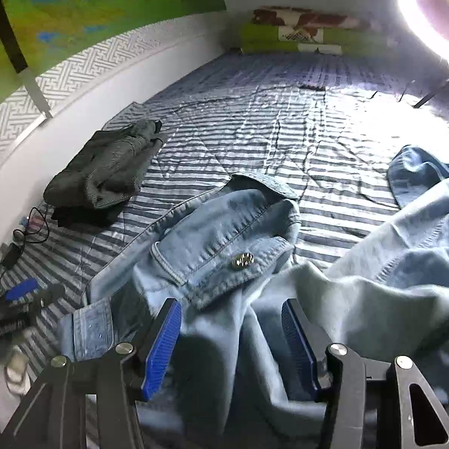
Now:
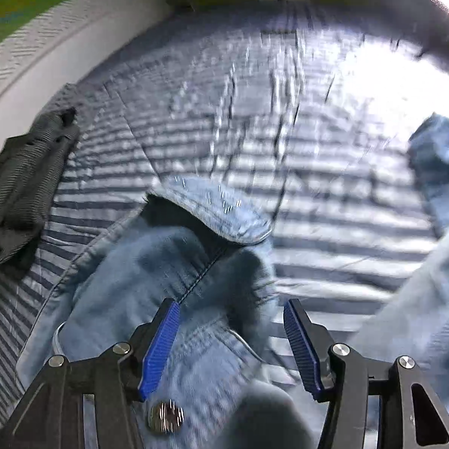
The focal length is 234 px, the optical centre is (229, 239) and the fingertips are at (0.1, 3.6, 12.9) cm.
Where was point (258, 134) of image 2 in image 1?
[294, 156]
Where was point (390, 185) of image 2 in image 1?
[371, 188]
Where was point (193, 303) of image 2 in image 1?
[255, 226]
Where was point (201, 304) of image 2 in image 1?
[260, 226]
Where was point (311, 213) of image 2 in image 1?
[321, 197]
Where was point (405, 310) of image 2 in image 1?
[374, 242]
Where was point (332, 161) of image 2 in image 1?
[336, 173]
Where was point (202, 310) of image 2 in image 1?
[259, 229]
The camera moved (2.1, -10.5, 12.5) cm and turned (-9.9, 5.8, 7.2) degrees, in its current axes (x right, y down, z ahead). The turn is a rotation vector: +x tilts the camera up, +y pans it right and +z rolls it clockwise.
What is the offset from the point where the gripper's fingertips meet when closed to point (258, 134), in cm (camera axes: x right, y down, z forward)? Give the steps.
Match in image 1: (294, 156)
Lens distortion: too large to triangulate
Depth by eye ≈ 23.1 cm
Right of the camera ≈ 3.1 cm
Down from the camera ≈ -11.2 cm
Offset = (right, down, depth) - fingertips = (3.1, -11.2, 23.1) - (0.1, 3.6, 12.9) = (3.0, -14.8, 10.2) cm
Would closing now pinch that exact spot? no
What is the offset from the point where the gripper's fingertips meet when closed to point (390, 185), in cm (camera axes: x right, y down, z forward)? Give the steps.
Match in image 1: (371, 188)
Lens distortion: too large to triangulate
Depth by eye ≈ 17.3 cm
Right of the camera ≈ 14.8 cm
Down from the camera ≈ -4.9 cm
Offset = (right, down, depth) - fingertips = (14.8, -4.9, 17.3) - (0.1, 3.6, 12.9) = (14.7, -8.5, 4.4) cm
Would closing now pinch that exact spot? no
